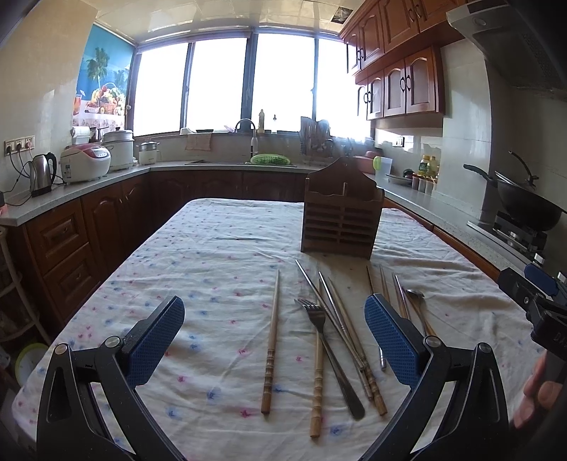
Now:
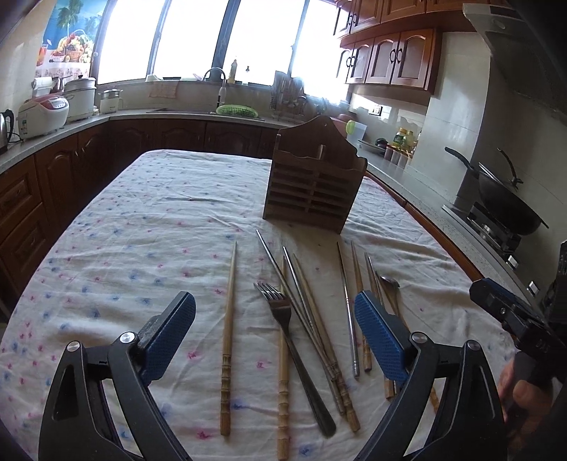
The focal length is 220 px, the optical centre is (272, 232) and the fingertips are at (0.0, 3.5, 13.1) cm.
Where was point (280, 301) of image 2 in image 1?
[316, 311]
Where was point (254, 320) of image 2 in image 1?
[295, 326]
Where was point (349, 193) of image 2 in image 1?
[373, 222]
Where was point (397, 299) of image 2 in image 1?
[422, 307]
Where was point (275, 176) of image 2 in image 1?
[308, 214]
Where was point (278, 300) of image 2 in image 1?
[314, 311]
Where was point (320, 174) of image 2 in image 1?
[345, 208]
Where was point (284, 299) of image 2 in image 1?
[320, 310]
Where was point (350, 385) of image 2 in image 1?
[377, 376]
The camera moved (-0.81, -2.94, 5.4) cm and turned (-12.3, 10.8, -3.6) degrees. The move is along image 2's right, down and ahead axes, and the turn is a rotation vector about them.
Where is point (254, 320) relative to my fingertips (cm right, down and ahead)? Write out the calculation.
In image 1: (295, 326)
Lens distortion: small
Without the rotation = (295, 326) rotated by (12.3, -10.8, 3.6) degrees = (249, 274)
Disparity in y = 274 - 320 = -46 px
Pixels from centre = 274 - 232 = 42 px
Depth = (focal length * move down - pixels from centre * move ahead) / disparity = (220 * (-2.94) - 42 * 5.4) / (-46) = (-646.8 - 226.8) / (-46) = -873.6 / (-46) = 19.0 cm
Right of the camera ~ -1.7 cm
Down from the camera ~ 8.1 cm
Offset = (right, down, depth) - fingertips = (-1.7, 8.1, 19.0) - (0.0, 3.5, 13.1) = (-1.7, 4.6, 5.9) cm
Between the fingers? no
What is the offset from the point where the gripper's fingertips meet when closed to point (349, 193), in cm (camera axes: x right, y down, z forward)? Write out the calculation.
In image 1: (373, 222)
Lens distortion: too large to triangulate
Depth by eye ~ 33.2 cm
Right of the camera ~ 12.3 cm
Down from the camera ~ -6.3 cm
Offset = (right, down, depth) - fingertips = (12.3, -6.3, 33.2) - (0.0, 3.5, 13.1) = (12.3, -9.8, 20.1) cm
Between the fingers? no
